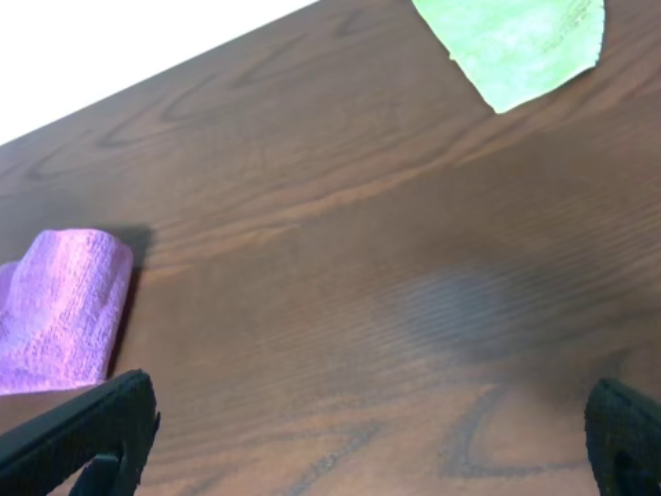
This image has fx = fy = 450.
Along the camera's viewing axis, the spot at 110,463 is 8.7 cm out.
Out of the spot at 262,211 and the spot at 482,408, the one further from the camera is the spot at 262,211.
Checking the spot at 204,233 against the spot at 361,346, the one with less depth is the spot at 361,346.
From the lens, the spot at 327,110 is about 46.6 cm away.
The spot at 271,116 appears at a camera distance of 49.6 cm.
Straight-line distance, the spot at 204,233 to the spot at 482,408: 29.5 cm.
